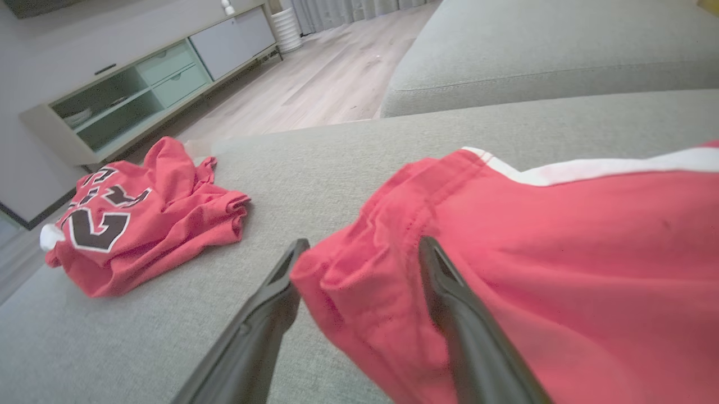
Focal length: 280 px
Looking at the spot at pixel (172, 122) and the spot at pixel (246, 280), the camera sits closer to the spot at pixel (246, 280).
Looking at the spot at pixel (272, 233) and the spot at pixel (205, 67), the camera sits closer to the spot at pixel (272, 233).
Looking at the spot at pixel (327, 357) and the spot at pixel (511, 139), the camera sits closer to the spot at pixel (327, 357).
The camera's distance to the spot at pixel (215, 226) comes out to 23.8 cm.
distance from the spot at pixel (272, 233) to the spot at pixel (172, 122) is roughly 260.1 cm
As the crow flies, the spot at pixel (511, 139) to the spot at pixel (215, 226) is 26.4 cm.
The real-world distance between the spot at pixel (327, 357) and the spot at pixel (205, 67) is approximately 257.6 cm.
